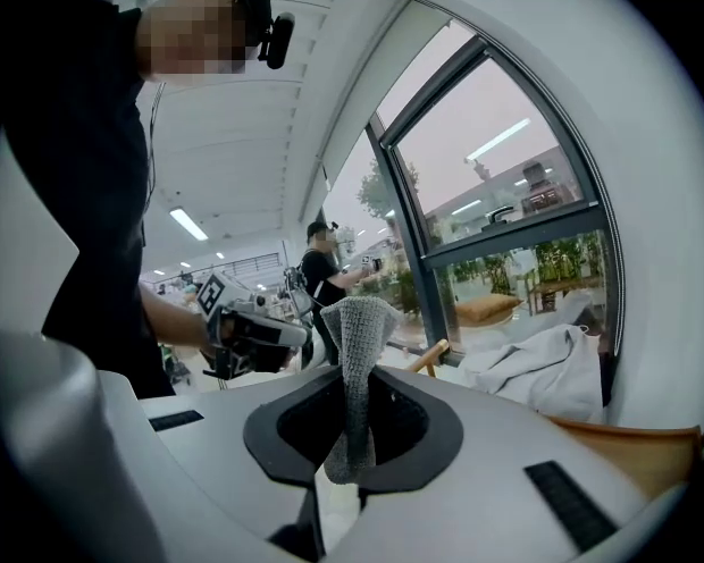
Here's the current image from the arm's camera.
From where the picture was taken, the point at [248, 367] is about 22.7 cm away.
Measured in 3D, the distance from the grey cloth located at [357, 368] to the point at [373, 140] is 138.0 cm.
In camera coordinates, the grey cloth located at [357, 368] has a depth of 9.1 cm.
